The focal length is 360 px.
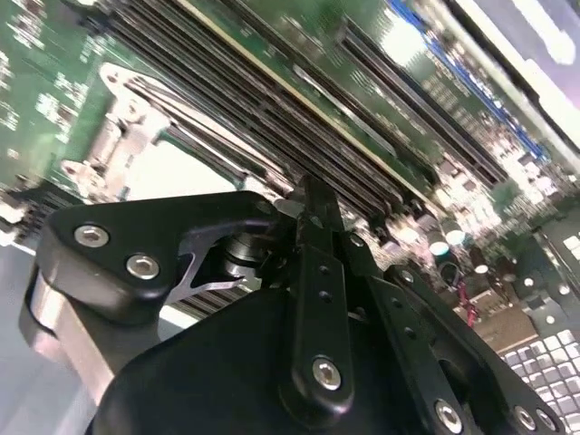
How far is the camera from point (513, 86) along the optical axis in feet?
0.436

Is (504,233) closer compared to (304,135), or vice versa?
(304,135)

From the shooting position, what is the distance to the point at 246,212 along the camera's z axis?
0.106 m

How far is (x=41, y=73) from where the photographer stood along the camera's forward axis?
0.145 meters

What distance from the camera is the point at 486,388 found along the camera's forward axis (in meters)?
0.083

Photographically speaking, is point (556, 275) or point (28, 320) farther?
point (556, 275)

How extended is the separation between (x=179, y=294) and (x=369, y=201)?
0.102 meters

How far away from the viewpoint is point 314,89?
138 millimetres

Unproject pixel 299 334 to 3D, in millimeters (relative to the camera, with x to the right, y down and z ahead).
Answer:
(2, 23, 68)

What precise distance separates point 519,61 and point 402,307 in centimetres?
10.3

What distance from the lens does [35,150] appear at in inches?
6.63

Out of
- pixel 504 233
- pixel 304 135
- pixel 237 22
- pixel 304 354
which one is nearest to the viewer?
pixel 304 354

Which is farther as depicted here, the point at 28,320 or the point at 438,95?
the point at 438,95

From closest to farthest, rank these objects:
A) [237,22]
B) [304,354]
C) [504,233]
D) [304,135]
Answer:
[304,354] < [237,22] < [304,135] < [504,233]

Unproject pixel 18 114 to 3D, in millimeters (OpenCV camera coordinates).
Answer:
(-120, -45, 157)

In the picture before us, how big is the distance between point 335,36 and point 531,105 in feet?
0.264

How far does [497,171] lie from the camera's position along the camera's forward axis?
144 mm

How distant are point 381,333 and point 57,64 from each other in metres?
0.156

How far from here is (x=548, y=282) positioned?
0.168m

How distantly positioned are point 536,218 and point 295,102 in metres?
0.127

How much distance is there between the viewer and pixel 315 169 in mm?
159

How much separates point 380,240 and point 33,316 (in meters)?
0.131

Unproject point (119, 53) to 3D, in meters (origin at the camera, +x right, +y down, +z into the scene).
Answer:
(-0.066, -0.063, 0.138)
